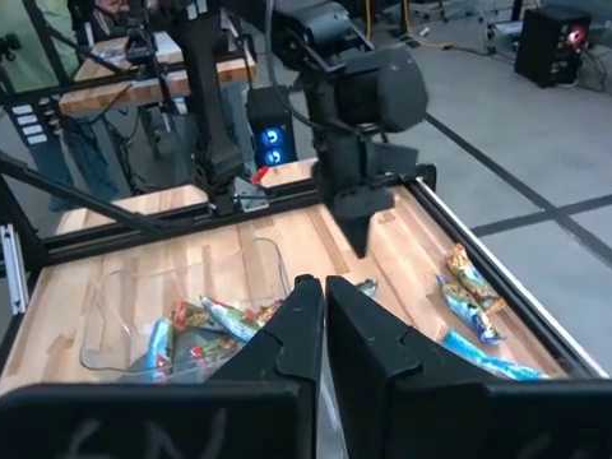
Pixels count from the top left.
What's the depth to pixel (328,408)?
49.9 cm.
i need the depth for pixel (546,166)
241.6 cm.
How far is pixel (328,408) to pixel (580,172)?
241.2 cm.
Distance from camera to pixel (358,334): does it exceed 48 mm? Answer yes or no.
Yes.
